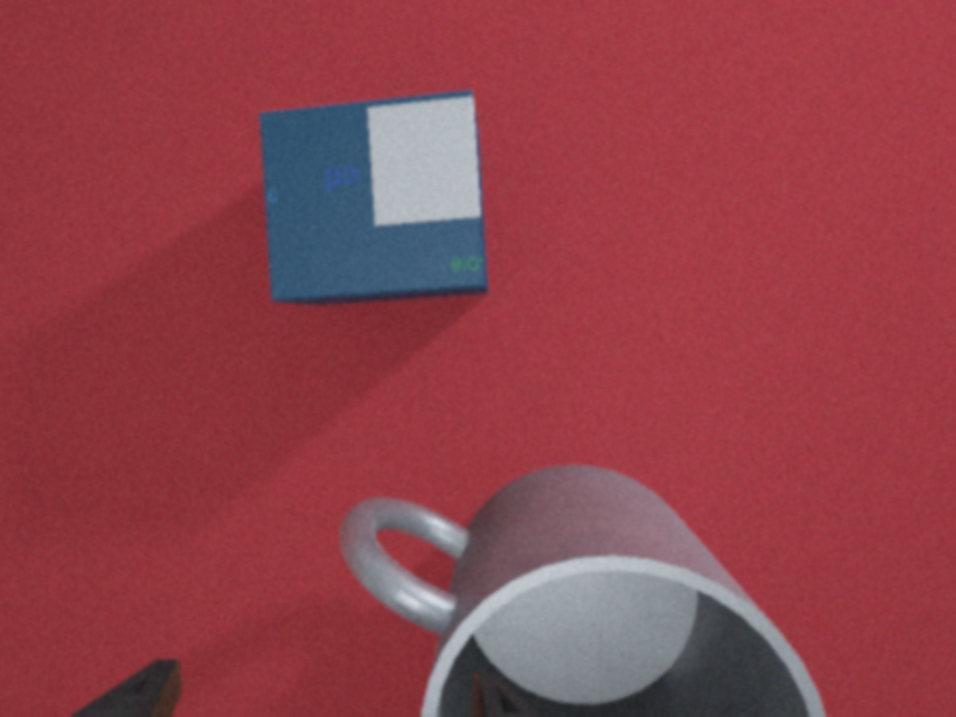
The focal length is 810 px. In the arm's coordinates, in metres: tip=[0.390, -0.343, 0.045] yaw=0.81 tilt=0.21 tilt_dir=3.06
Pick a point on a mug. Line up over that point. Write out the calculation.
Mug: at (582, 618)
Spot straight below the gripper: (387, 562)
Gap right in the image ~ 0.058 m
Gap up in the image ~ -0.042 m
Image right, in the arm's axes = (cos(yaw), sin(yaw)) = (cos(0.81), sin(0.81)) = (0.689, 0.724)
Image up, in the arm's axes = (-sin(yaw), cos(yaw)) = (-0.724, 0.689)
Move = gap right * image right + gap up * image up = 0.058 * (0.689, 0.724) + (-0.042) * (-0.724, 0.689) = (0.070, 0.013) m
New position = tip + move = (0.390, -0.343) + (0.070, 0.013) = (0.460, -0.330) m
Distance to move = sqrt(0.070**2 + 0.013**2) = 0.071 m
Lined up before the move (within 0.02 m)? 0.071 >= 0.02, so no
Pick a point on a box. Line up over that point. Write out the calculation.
Box: at (375, 200)
Spot straight below the gripper: (387, 562)
Gap right in the image ~ -0.012 m
Gap up in the image ~ 0.095 m
Image right, in the arm's axes = (cos(yaw), sin(yaw)) = (cos(0.81), sin(0.81)) = (0.689, 0.724)
Image up, in the arm's axes = (-sin(yaw), cos(yaw)) = (-0.724, 0.689)
Move = gap right * image right + gap up * image up = -0.012 * (0.689, 0.724) + 0.095 * (-0.724, 0.689) = (-0.077, 0.057) m
New position = tip + move = (0.390, -0.343) + (-0.077, 0.057) = (0.313, -0.286) m
Distance to move = sqrt((-0.077)**2 + 0.057**2) = 0.096 m
Lined up before the move (within 0.02 m)? 0.096 >= 0.02, so no
